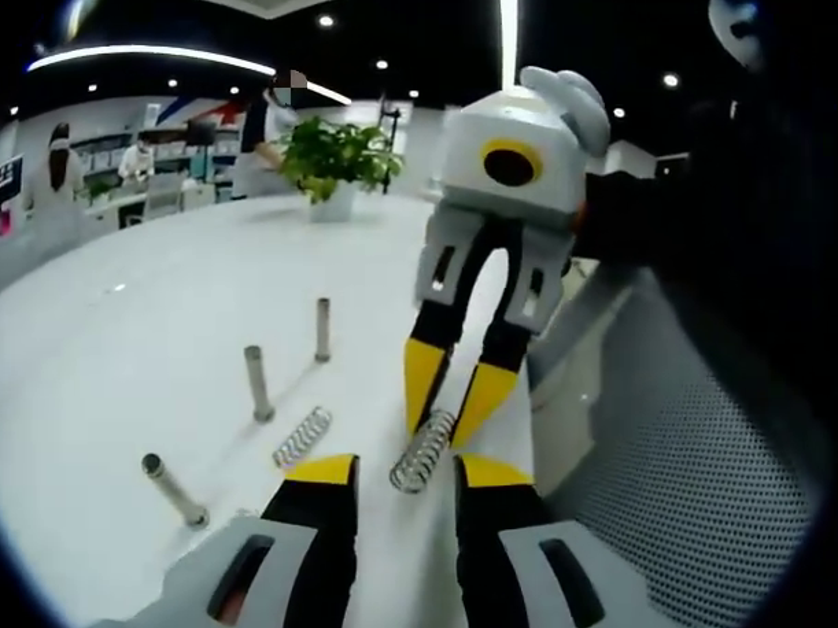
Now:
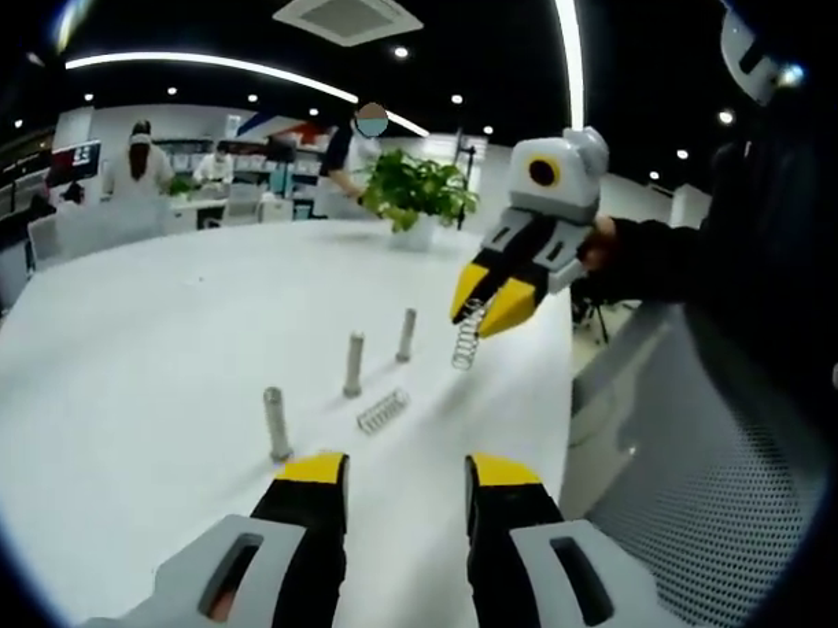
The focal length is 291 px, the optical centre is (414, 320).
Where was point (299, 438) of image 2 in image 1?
[210, 492]
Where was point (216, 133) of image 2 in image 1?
[135, 125]
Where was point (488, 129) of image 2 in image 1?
[414, 93]
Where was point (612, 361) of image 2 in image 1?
[568, 330]
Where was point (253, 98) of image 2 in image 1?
[172, 82]
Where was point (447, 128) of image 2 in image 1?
[371, 94]
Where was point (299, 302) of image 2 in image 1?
[206, 302]
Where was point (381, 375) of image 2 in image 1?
[298, 385]
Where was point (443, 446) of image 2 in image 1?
[380, 473]
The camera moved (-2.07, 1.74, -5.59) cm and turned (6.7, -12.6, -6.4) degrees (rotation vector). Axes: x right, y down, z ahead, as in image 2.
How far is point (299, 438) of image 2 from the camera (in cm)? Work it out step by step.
In image 1: (210, 492)
Lens distortion: too large to triangulate
Depth: about 19.2 cm
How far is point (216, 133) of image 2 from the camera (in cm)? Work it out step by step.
In image 1: (135, 125)
Lens distortion: too large to triangulate
Depth: about 305.5 cm
